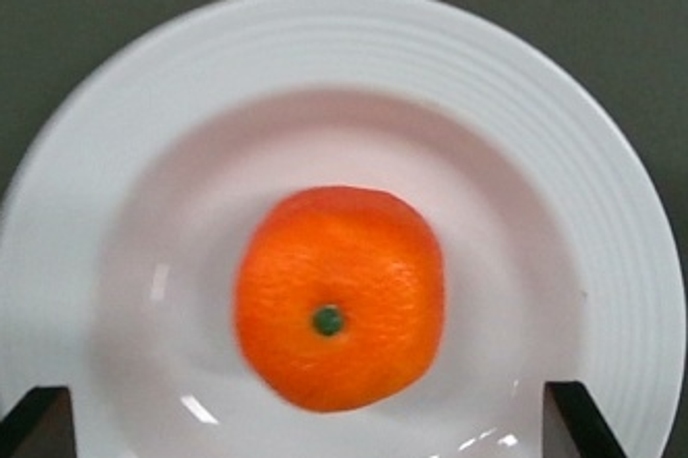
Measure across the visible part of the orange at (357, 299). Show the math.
True span: about 5.9 cm
Edge pixels: (235, 299), (444, 299)
Apparent span = 444 - 235 = 209 px
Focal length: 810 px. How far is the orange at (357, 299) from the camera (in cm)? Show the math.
Distance = focal length * true span / apparent span = 810 * 5.9 / 209 = 22.9 cm
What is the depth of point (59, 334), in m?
0.256
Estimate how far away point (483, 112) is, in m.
0.248
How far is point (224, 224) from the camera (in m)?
0.272
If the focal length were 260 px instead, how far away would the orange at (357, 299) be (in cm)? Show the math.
Distance = focal length * true span / apparent span = 260 * 5.9 / 209 = 7.3 cm
